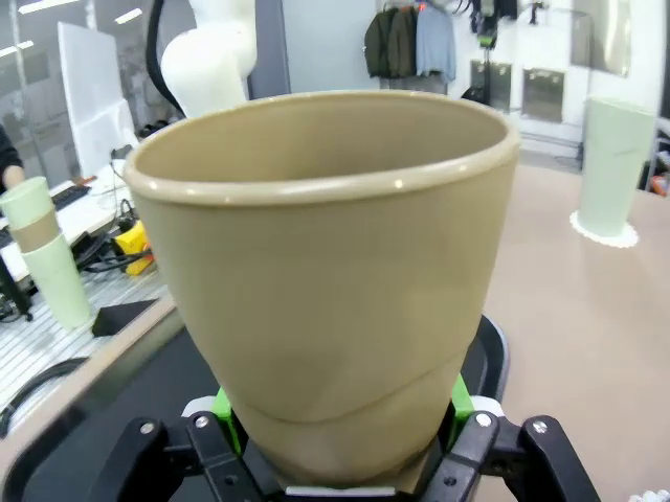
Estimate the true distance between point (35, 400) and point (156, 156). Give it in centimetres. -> 56.3 cm or so.
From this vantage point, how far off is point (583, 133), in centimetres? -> Looks like 299.1 cm.
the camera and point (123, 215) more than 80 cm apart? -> Nope.
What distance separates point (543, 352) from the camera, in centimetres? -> Somewhere near 24.9 cm.
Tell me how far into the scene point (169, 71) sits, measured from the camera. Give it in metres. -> Maybe 0.456 m.
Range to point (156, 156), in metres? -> Its depth is about 0.077 m.
